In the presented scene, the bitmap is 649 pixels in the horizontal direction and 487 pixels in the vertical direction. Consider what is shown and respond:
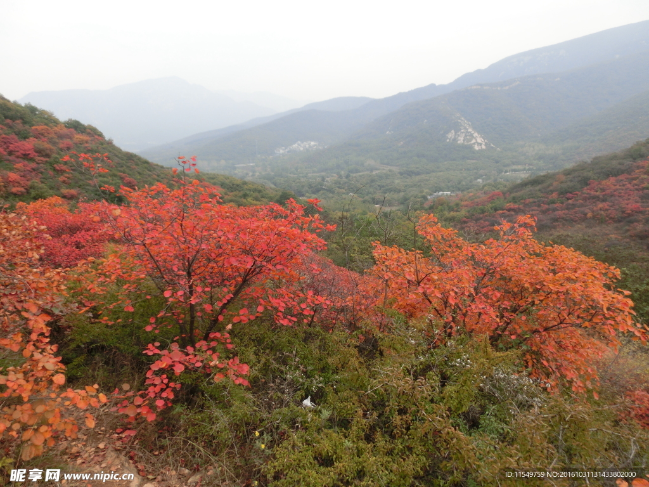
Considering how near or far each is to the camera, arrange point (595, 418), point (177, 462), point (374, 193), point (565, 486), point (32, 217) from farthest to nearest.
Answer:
point (374, 193)
point (32, 217)
point (177, 462)
point (595, 418)
point (565, 486)

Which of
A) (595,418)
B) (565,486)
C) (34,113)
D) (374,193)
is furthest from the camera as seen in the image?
(374,193)

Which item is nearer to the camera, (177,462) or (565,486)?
(565,486)

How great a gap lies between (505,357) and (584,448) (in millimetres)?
1795

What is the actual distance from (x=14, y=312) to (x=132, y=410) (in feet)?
6.42

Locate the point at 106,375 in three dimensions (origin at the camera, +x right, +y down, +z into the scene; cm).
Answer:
(-362, 219, 443)

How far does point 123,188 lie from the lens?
5180 mm

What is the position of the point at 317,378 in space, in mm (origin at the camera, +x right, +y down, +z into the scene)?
(-107, 2166, 4293)

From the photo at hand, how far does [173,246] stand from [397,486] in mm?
4230

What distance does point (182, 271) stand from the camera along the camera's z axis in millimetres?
4016

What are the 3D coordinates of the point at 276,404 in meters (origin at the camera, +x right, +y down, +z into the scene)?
(-0.71, 2.38, 3.96)

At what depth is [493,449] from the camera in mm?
2984

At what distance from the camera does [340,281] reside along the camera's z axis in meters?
7.05

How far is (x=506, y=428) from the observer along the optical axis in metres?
3.14

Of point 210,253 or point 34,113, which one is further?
point 34,113

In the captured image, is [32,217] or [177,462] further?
[32,217]

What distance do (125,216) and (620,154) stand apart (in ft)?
168

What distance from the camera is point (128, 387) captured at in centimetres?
374

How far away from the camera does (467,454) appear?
2.57 meters

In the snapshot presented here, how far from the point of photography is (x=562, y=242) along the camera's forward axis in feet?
62.7

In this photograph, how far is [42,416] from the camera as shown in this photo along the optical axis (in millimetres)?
2586

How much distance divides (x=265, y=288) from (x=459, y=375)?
3.38 meters

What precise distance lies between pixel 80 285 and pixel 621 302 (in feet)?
33.0
